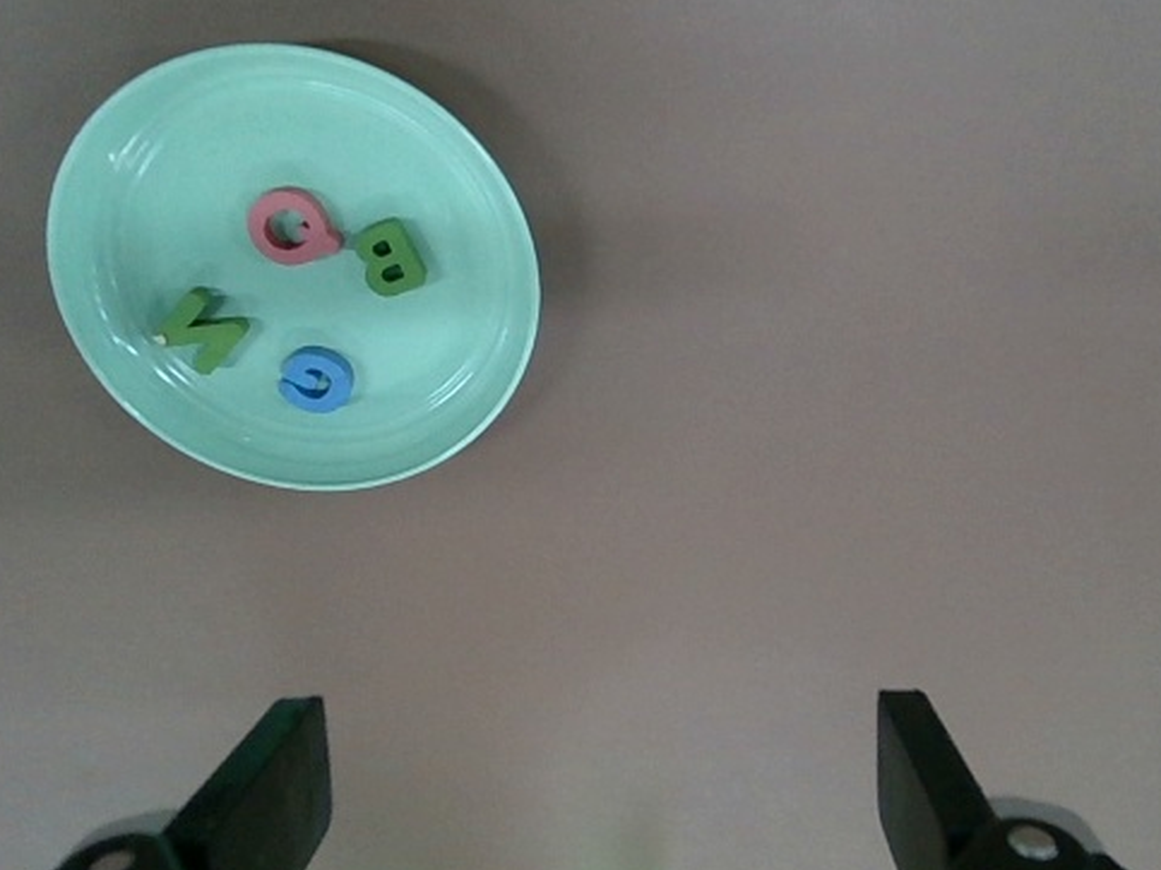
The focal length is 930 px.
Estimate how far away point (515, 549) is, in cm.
48.4
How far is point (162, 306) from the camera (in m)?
0.408
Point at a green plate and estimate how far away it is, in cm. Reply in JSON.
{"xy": [222, 126], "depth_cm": 37.5}
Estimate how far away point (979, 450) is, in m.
0.477
